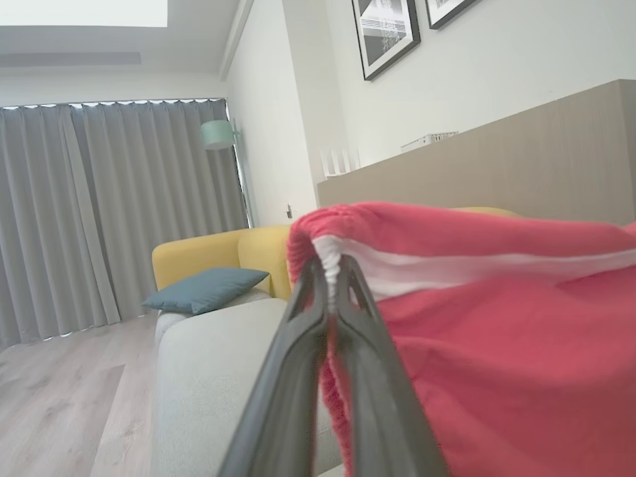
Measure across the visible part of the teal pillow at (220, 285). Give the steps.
Actual size ~ 52.1 cm
Endpoints: (160, 309), (260, 270)
Apparent size = sqrt((260 - 160)**2 + (309 - 270)**2) = 107 px
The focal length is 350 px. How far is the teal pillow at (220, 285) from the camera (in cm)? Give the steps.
Depth = focal length * actual size / apparent size = 350 * 52.1 / 107 = 170.4 cm
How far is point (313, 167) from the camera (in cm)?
200.6
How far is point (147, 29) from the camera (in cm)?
277.2
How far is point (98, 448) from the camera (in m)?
1.243
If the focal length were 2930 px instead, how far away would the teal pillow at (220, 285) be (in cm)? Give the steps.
Depth = focal length * actual size / apparent size = 2930 * 52.1 / 107 = 1426.7 cm
